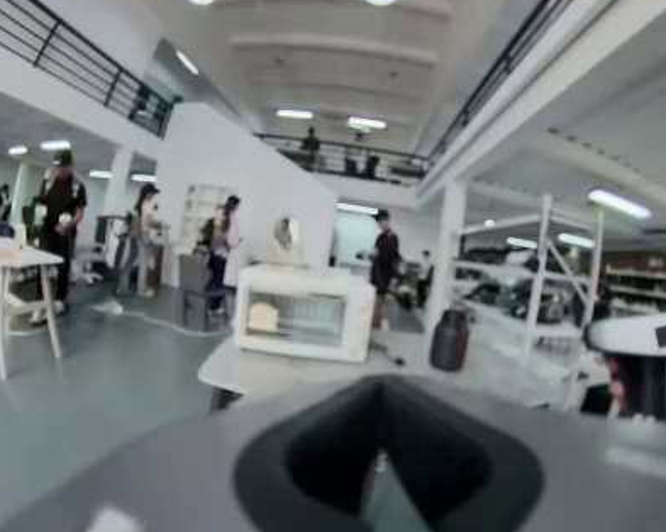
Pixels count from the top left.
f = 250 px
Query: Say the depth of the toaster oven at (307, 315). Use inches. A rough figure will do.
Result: 41
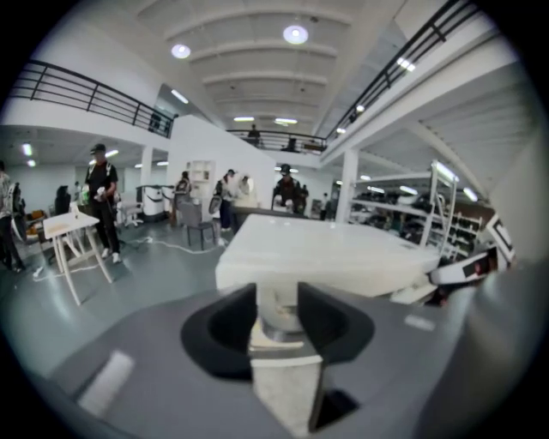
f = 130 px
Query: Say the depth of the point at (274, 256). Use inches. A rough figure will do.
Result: 5
